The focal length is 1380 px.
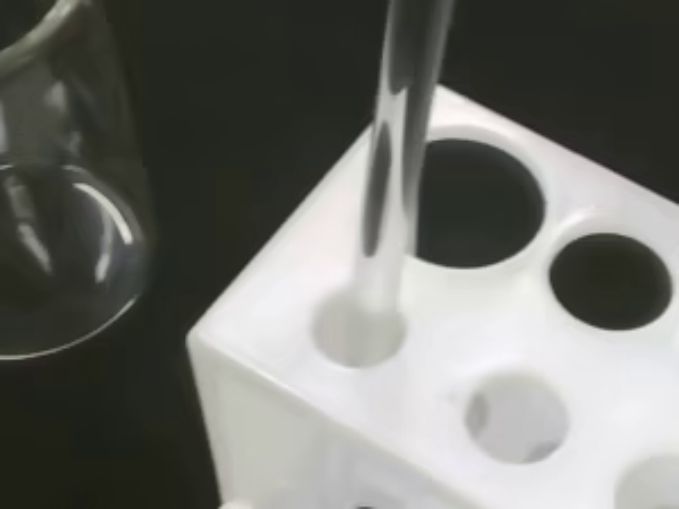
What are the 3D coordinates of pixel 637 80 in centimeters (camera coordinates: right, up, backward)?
(8.2, 4.8, -37.9)

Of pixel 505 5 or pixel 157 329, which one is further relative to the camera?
pixel 505 5

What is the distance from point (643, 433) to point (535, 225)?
5.1 centimetres

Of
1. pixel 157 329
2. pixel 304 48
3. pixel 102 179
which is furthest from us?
pixel 304 48

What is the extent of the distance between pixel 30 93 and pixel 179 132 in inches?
4.34

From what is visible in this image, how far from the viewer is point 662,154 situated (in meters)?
0.36

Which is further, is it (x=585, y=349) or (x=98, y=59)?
(x=98, y=59)

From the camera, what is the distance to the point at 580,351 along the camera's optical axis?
229 millimetres

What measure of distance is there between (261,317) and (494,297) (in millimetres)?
40

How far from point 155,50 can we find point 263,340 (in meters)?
0.18

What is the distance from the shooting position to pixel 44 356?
1.091 ft

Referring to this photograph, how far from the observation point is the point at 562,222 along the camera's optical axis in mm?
244

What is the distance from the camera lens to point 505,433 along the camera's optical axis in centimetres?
23.0

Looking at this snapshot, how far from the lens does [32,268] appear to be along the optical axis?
1.026 ft

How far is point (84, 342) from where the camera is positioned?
13.16 inches

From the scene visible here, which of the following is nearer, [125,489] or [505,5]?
[125,489]

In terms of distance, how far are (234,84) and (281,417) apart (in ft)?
0.51

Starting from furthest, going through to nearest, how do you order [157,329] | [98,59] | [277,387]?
[157,329], [98,59], [277,387]

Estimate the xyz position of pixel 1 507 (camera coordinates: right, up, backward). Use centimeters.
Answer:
(-7.4, -5.6, -31.1)

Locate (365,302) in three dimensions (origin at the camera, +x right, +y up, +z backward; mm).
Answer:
(4, -8, -236)

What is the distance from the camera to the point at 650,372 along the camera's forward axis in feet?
0.74

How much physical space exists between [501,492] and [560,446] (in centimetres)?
1.3

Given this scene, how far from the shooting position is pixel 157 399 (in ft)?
1.07
